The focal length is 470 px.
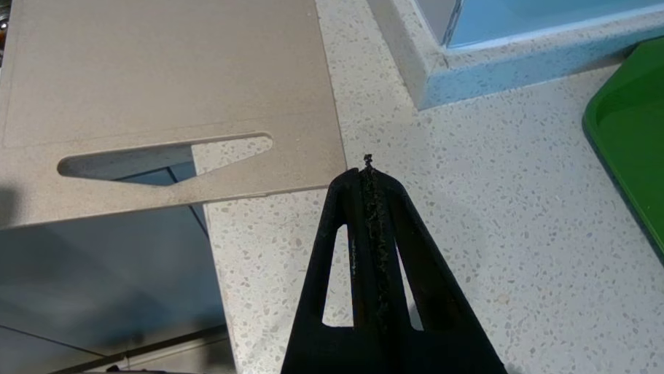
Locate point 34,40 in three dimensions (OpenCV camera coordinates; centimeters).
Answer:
(-23.8, -11.7, 37.2)

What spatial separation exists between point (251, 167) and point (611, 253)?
25.0cm

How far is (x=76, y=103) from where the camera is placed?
13.76 inches

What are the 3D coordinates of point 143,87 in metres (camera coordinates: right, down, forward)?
(-0.144, -0.075, 0.358)

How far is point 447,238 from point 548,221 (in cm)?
7.2

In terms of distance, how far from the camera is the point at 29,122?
341 mm

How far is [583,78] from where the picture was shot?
1.240 feet

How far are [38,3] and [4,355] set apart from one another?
0.673 meters

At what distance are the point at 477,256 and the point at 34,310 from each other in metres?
0.606

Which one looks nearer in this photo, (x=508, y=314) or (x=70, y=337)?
(x=508, y=314)

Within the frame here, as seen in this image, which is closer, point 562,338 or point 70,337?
point 562,338

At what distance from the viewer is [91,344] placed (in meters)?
0.877

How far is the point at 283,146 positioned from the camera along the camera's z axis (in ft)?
1.119

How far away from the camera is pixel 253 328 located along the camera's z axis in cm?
28.5

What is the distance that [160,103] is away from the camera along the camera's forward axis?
1.158 ft

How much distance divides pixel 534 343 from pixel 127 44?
1.200 feet

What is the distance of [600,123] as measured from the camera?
36.1 centimetres

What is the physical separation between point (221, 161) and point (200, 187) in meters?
0.026

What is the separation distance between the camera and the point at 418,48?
1.086 ft

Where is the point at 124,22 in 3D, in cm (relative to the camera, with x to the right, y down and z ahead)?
(-17.0, -13.3, 38.3)
